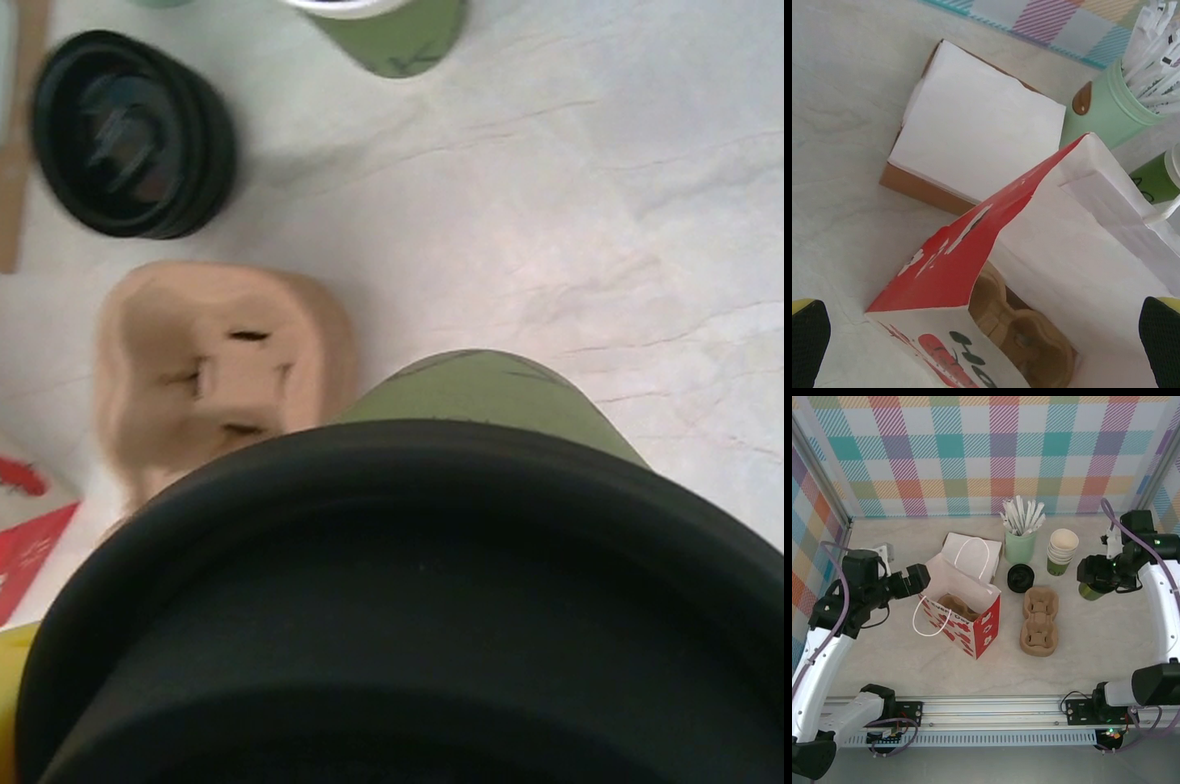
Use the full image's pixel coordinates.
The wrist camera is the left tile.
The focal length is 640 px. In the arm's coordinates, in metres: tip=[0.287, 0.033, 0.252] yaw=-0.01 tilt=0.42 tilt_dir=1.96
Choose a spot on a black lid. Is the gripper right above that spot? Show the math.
Black lid: pixel (453, 621)
Spot straight below the gripper: (500, 427)
Gap right in the image ≈ 0.010 m (measured in the arm's xy plane; from this camera angle, the point appears left of the landing spot)
Gap up in the image ≈ 0.020 m (measured in the arm's xy plane; from this camera angle, the point appears below the landing spot)
Image right, in the arm's axes = (cos(yaw), sin(yaw)) = (cos(-0.01), sin(-0.01)) = (1.000, -0.010)
Image up, in the arm's axes = (-sin(yaw), cos(yaw)) = (0.010, 1.000)
Move = gap right × image right + gap up × image up = 0.010 × (1.000, -0.010) + 0.020 × (0.010, 1.000) = (0.010, 0.020) m
Goal = tip + move = (0.287, 0.033) + (0.010, 0.020) = (0.297, 0.053) m
Distance to move = √(0.010² + 0.020²) = 0.022 m
Lined up (within 0.02 m)? 0.022 ≥ 0.02, so no
